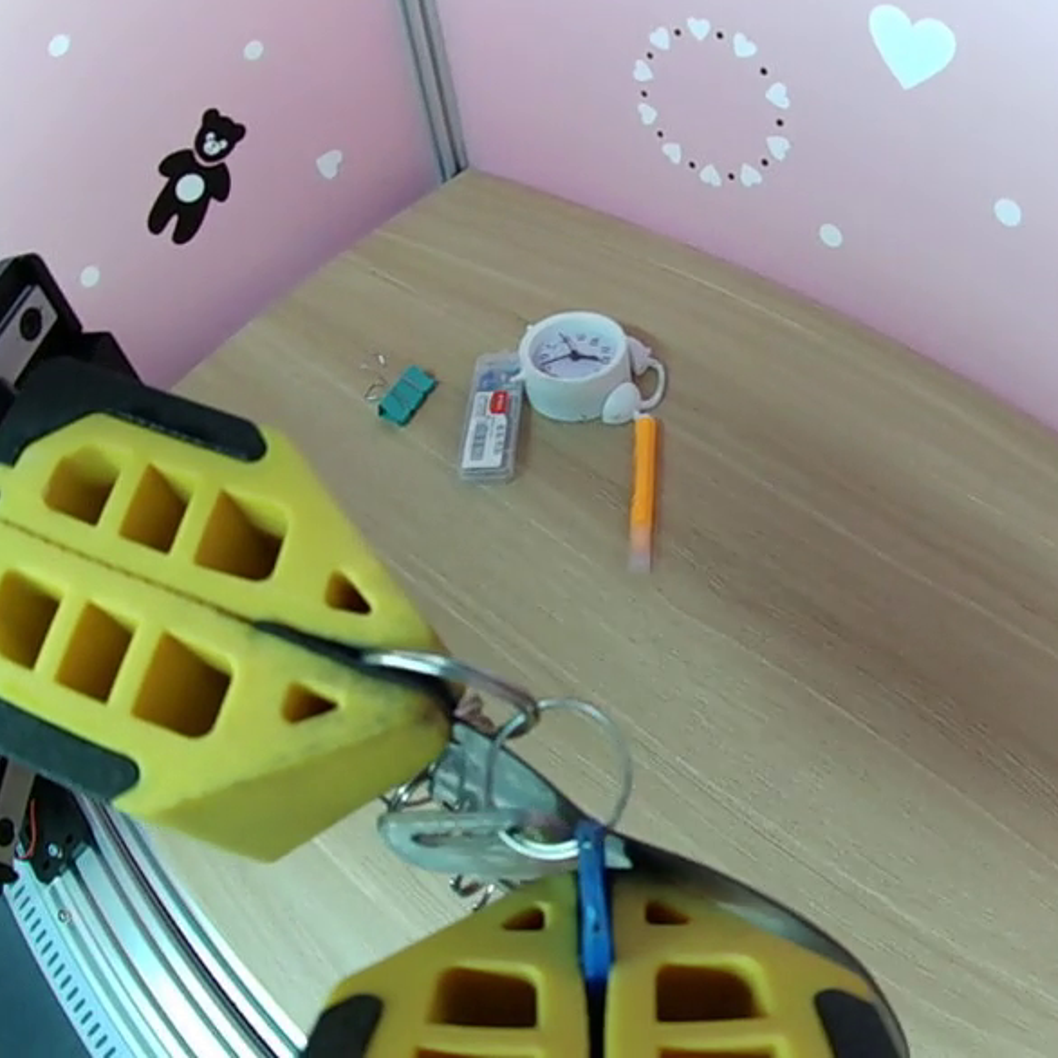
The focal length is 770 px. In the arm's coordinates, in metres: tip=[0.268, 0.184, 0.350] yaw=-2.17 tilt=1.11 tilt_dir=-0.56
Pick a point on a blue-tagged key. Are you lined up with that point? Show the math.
Blue-tagged key: pixel (587, 900)
Going straight down, the gripper lands at: (640, 977)
Gap right in the picture ≈ -0.002 m
Gap up in the picture ≈ -0.001 m
Picture right, in the arm's axes = (cos(yaw), sin(yaw)) = (cos(-2.17), sin(-2.17)) = (-0.564, -0.826)
Picture up, in the arm's axes = (-sin(yaw), cos(yaw)) = (0.826, -0.564)
Move = gap right × picture right + gap up × picture up = -0.002 × (-0.564, -0.826) + (-0.001) × (0.826, -0.564) = (0.000, 0.002) m
Target = tip + move = (0.268, 0.184) + (0.000, 0.002) = (0.268, 0.186) m
Length of the move = √(0.000² + 0.002²) = 0.002 m
Lined up (within 0.02 m)? 0.002 < 0.02, so yes
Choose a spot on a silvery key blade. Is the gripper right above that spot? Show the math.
Silvery key blade: pixel (455, 840)
Going straight down, the gripper lands at: (640, 977)
Gap right in the picture ≈ -0.019 m
Gap up in the picture ≈ 0.008 m
Picture right, in the arm's axes = (cos(yaw), sin(yaw)) = (cos(-2.17), sin(-2.17)) = (-0.564, -0.826)
Picture up, in the arm's axes = (-sin(yaw), cos(yaw)) = (0.826, -0.564)
Move = gap right × picture right + gap up × picture up = -0.019 × (-0.564, -0.826) + 0.008 × (0.826, -0.564) = (0.017, 0.011) m
Target = tip + move = (0.268, 0.184) + (0.017, 0.011) = (0.285, 0.195) m
Length of the move = √(0.017² + 0.011²) = 0.02025 m
Lined up (within 0.02 m)? 0.02025 ≥ 0.02, so no
